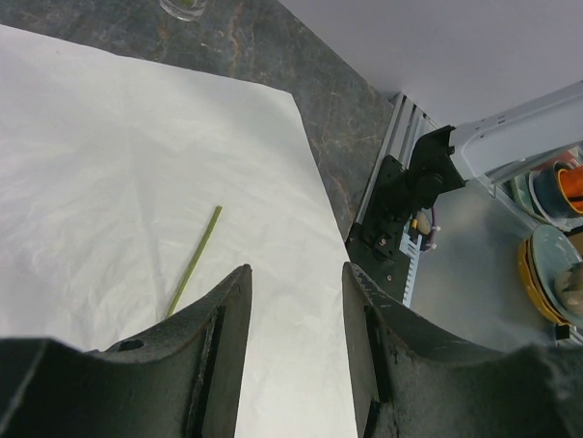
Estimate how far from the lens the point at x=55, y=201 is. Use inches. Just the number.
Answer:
14.0
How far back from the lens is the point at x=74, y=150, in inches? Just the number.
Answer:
15.2
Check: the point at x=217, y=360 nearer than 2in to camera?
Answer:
No
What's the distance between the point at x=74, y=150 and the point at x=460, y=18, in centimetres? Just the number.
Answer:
65.1
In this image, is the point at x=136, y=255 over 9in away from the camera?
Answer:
Yes
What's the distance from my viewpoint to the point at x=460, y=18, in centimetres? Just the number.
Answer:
65.8
